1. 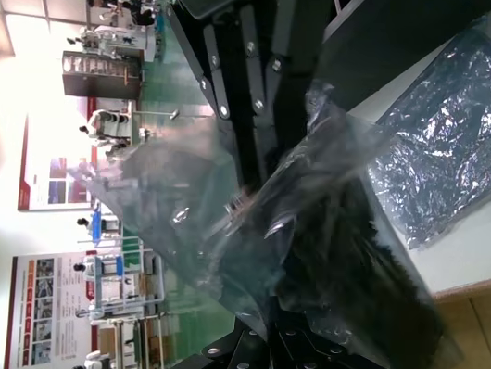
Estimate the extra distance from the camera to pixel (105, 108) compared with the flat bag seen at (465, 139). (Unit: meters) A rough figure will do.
6.8
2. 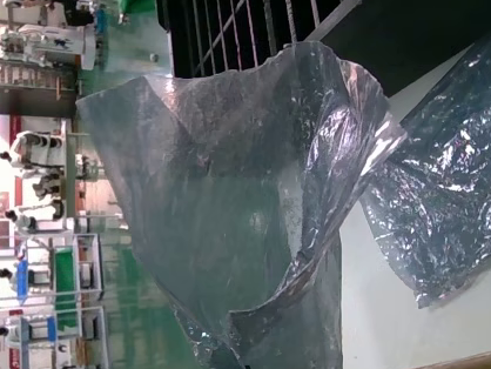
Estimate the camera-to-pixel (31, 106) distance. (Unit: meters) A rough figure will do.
6.9
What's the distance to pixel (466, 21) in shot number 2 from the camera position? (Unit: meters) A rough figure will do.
0.4
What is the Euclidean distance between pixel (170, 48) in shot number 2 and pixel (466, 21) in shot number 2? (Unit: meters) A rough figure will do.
0.5
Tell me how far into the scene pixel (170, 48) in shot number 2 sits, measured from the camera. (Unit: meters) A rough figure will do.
0.8
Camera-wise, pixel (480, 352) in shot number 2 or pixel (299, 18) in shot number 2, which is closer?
pixel (480, 352) in shot number 2
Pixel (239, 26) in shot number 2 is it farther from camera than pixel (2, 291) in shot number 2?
no
